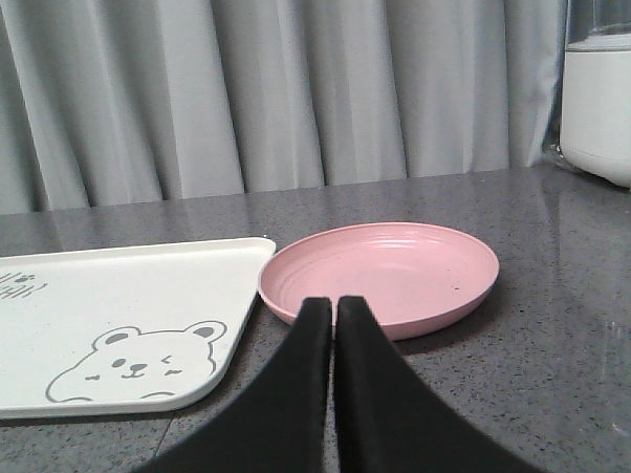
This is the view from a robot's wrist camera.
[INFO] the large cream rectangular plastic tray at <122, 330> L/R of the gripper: left
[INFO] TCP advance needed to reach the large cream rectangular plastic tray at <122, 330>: 25.9 cm
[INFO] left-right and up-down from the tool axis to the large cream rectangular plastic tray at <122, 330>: left by 17.0 cm; down by 17.6 cm
